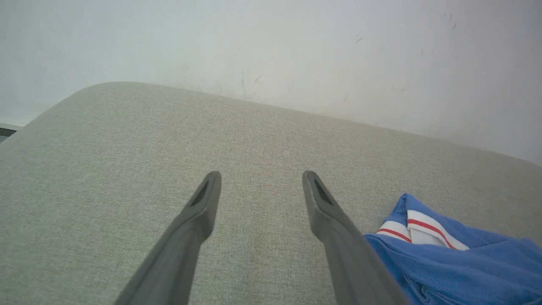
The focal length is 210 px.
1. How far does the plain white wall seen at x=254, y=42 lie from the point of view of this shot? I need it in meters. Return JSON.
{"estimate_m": 0.469}
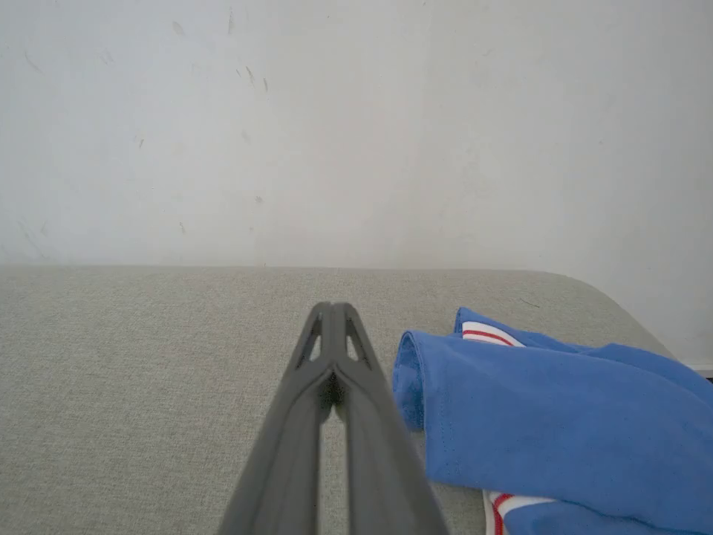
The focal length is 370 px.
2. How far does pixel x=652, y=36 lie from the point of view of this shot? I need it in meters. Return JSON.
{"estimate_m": 0.436}
